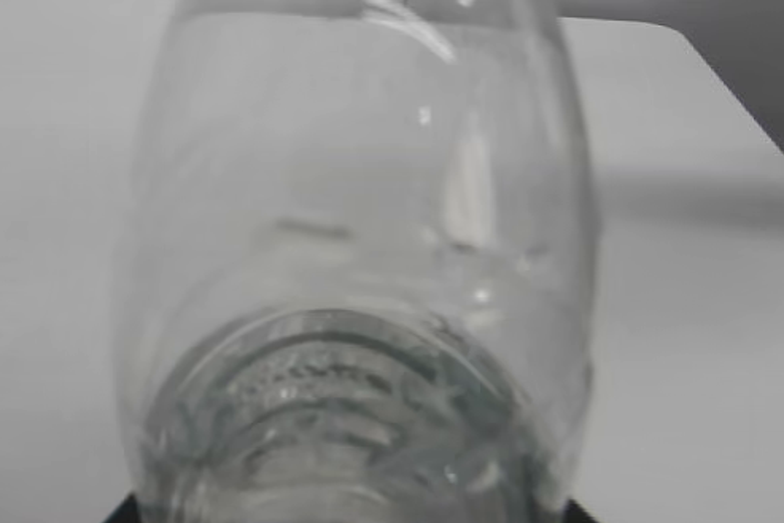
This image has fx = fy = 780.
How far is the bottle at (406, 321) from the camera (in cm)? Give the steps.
Actual span ~ 16.1 cm
Edges: (116, 321), (589, 321)
Span in pixels = 589 - 116 = 473 px
Distance = focal length * actual span / span in pixels = 780 * 16.1 / 473 = 26.5 cm
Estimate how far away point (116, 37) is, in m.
0.449
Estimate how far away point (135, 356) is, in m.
0.240
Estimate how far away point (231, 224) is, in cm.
29.6
